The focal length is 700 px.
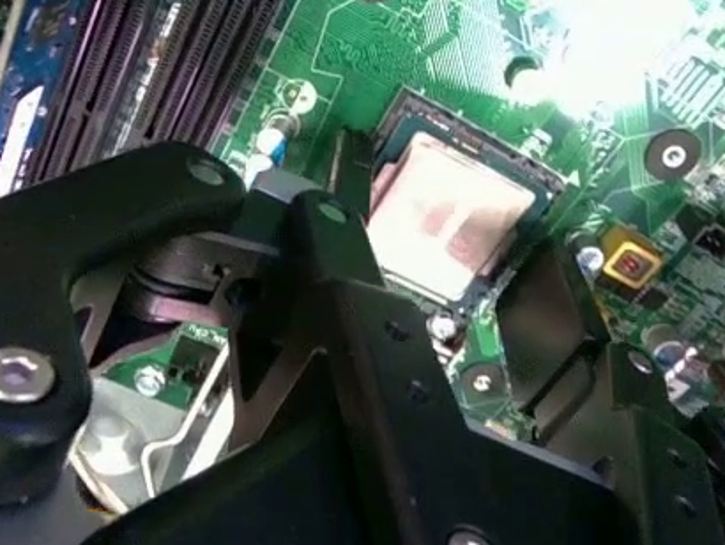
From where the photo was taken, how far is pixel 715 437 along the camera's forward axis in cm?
11.4

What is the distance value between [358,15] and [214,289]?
63 mm

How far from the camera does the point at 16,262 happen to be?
0.078 metres

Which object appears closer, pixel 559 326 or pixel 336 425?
pixel 336 425

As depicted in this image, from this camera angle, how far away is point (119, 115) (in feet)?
0.472

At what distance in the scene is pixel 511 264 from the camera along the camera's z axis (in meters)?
0.158

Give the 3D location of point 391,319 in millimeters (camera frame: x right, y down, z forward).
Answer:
(4, 6, 90)

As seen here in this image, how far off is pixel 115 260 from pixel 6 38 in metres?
0.046

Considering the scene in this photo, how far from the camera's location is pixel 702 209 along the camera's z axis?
0.156 meters

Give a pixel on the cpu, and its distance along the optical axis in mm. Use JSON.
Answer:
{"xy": [444, 209], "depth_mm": 152}

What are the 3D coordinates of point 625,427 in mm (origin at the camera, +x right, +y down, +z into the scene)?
(38, 22, 99)

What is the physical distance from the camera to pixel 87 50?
5.35 inches

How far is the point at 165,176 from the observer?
103 mm

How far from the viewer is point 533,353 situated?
0.459 ft

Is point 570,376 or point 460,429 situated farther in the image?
point 570,376

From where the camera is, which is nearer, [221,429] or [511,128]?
[511,128]

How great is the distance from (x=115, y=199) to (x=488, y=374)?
117mm

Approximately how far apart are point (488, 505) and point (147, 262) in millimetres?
60
